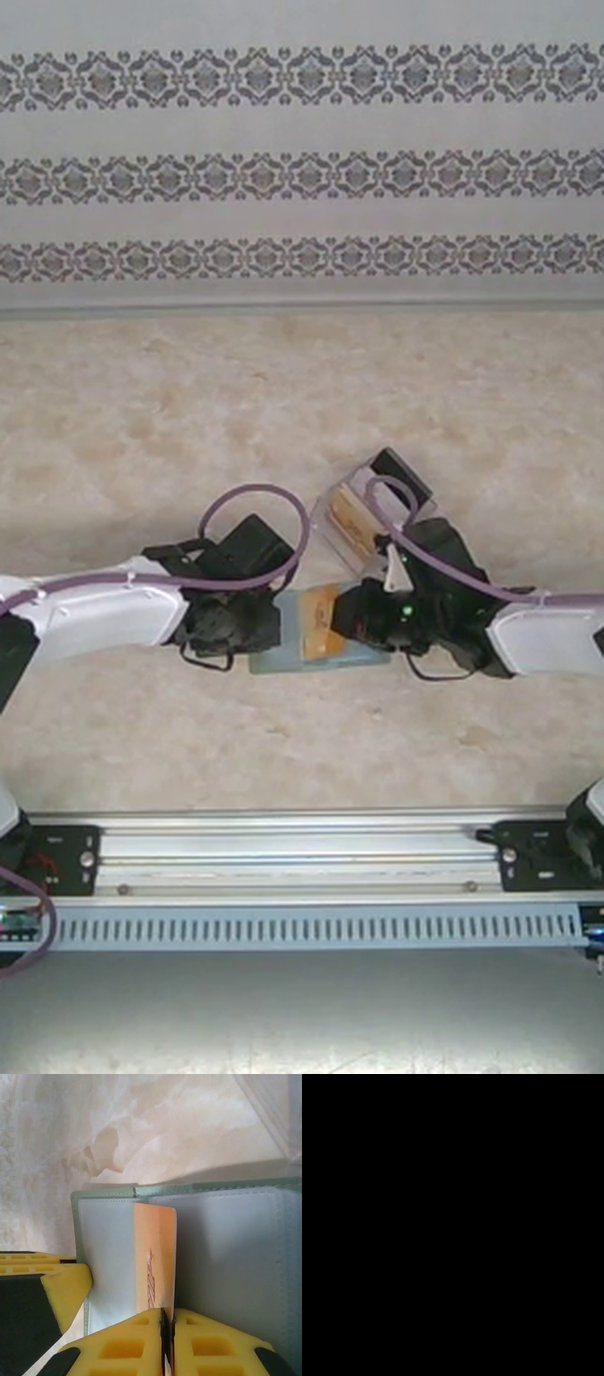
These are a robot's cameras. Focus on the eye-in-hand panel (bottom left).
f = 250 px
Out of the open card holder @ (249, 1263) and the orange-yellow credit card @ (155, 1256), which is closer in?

Comparing the open card holder @ (249, 1263) and the orange-yellow credit card @ (155, 1256), the smaller distance from the camera belongs to the open card holder.

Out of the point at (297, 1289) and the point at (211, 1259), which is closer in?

Comparing the point at (297, 1289) and the point at (211, 1259), the smaller distance from the camera belongs to the point at (297, 1289).

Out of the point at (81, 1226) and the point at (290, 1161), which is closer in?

Comparing the point at (81, 1226) and the point at (290, 1161), the smaller distance from the camera belongs to the point at (290, 1161).

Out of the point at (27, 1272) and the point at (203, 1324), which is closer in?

Comparing the point at (27, 1272) and the point at (203, 1324), the smaller distance from the camera belongs to the point at (203, 1324).

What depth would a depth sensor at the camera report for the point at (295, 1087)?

The depth at the point at (295, 1087) is 70 mm.

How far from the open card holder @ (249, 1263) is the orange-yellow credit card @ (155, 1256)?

A string stretched from the orange-yellow credit card @ (155, 1256) to the open card holder @ (249, 1263) would measure 38 mm.

